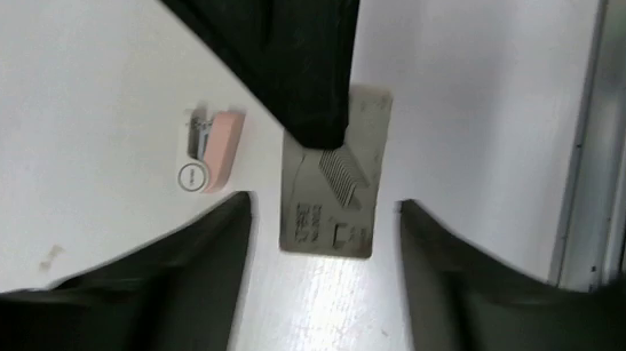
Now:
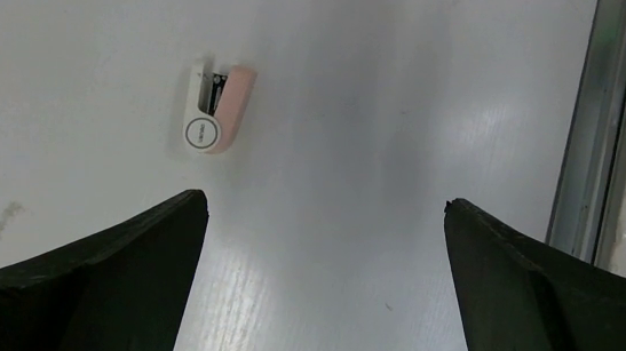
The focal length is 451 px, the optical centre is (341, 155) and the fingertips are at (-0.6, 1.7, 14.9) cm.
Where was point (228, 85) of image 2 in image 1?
[213, 131]
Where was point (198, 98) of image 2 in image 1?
[187, 146]
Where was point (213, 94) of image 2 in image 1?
[201, 140]
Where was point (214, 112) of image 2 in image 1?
[202, 157]
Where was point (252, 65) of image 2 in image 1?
[241, 107]
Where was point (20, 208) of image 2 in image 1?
[60, 249]
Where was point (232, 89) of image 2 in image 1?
[217, 134]
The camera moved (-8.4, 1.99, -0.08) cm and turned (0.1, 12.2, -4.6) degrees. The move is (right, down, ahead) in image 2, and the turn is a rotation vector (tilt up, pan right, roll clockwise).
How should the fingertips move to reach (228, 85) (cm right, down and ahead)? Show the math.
Match in image 1: (213, 131)
Lens distortion: small
Corrected for the turn = (213, 131) rotated by (-0.1, -12.2, 4.6) degrees = (104, 114)
Parallax in x = 104 - 228 = -124 px
Pixels from centre = 104 - 341 = -237 px
Depth = (focal length × move right - pixels from centre × move ahead) / parallax = (451 × (-8.4) - (-237) × (-0.08)) / (-124) = (-3788.4 - 18.96) / (-124) = -3807.36 / (-124) = 30.7 cm
Right of the camera = (x - centre x) × depth / focal length = (228 - 341) × 30.7 / 451 = -7.7 cm
Down from the camera = (y - centre y) × depth / focal length = (85 - 155) × 30.7 / 451 = -4.8 cm
Offset = (right, down, depth) - fingertips = (-7.7, -4.8, 30.7) - (-0.6, 1.7, 14.9) = (-7.1, -6.5, 15.8) cm
Between the fingers? no
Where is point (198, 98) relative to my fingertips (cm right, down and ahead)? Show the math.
Match in image 1: (187, 146)
Lens distortion: small
Corrected for the turn = (187, 146) rotated by (-0.1, -12.2, 4.6) degrees = (71, 128)
Parallax in x = 71 - 198 = -127 px
Pixels from centre = 71 - 341 = -270 px
Depth = (focal length × move right - pixels from centre × move ahead) / parallax = (451 × (-8.4) - (-270) × (-0.08)) / (-127) = (-3788.4 - 21.6) / (-127) = -3810 / (-127) = 30.0 cm
Right of the camera = (x - centre x) × depth / focal length = (198 - 341) × 30.0 / 451 = -9.5 cm
Down from the camera = (y - centre y) × depth / focal length = (98 - 155) × 30.0 / 451 = -3.8 cm
Offset = (right, down, depth) - fingertips = (-9.5, -3.8, 30.0) - (-0.6, 1.7, 14.9) = (-8.9, -5.5, 15.1) cm
Between the fingers? no
